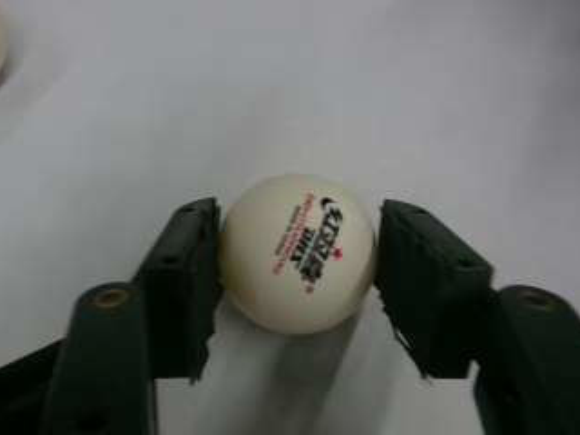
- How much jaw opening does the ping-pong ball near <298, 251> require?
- Roughly 0.034m.
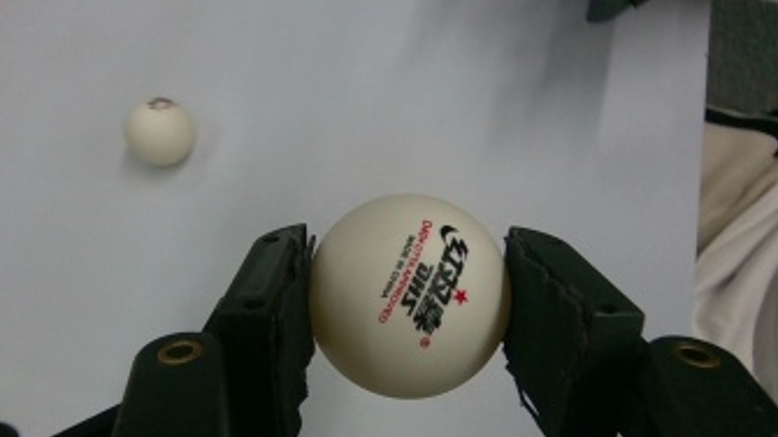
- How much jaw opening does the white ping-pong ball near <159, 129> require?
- Roughly 0.039m.
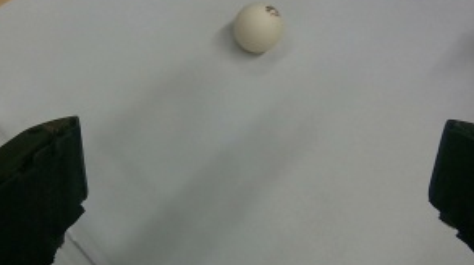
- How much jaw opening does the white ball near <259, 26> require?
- Roughly 0.038m.
